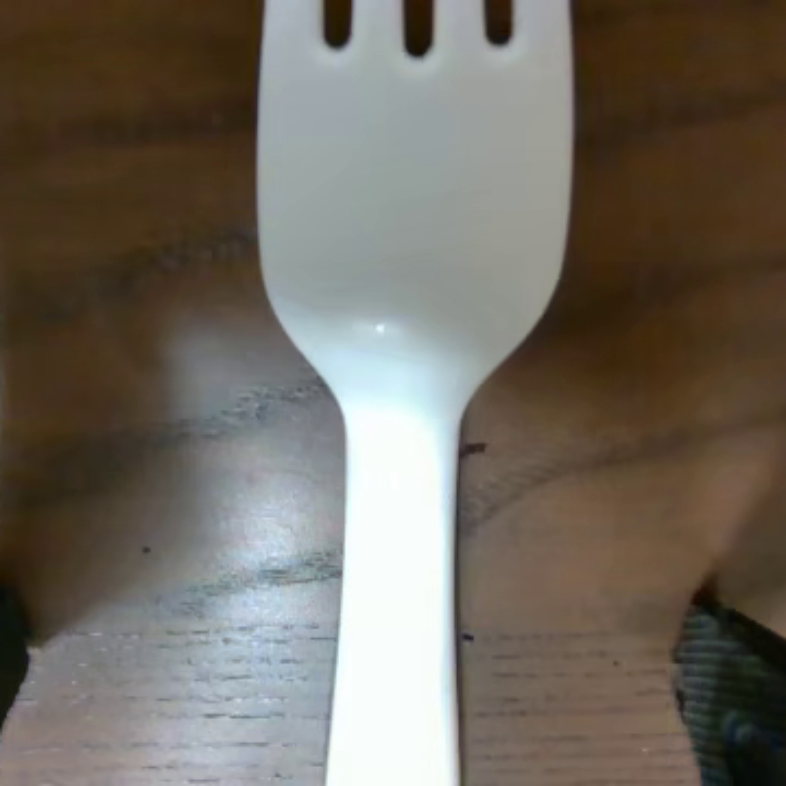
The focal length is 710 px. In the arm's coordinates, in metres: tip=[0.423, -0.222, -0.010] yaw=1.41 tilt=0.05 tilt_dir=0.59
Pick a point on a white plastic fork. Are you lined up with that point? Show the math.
White plastic fork: pixel (411, 143)
Where the gripper would land: (343, 650)
Error right in the image ≈ 0.005 m
Error up in the image ≈ 0.067 m
Image right, in the arm's axes = (cos(yaw), sin(yaw)) = (cos(1.41), sin(1.41)) = (0.160, 0.987)
Image up, in the arm's axes = (-sin(yaw), cos(yaw)) = (-0.987, 0.160)
Move = error right * image right + error up * image up = 0.005 * (0.160, 0.987) + 0.067 * (-0.987, 0.160) = (-0.065, 0.016) m
Goal = tip + move = (0.423, -0.222) + (-0.065, 0.016) = (0.358, -0.206) m
Distance to move = sqrt((-0.065)^2 + 0.016^2) = 0.067 m
Lined up (within 0.02 m)? 0.067 >= 0.02, so no
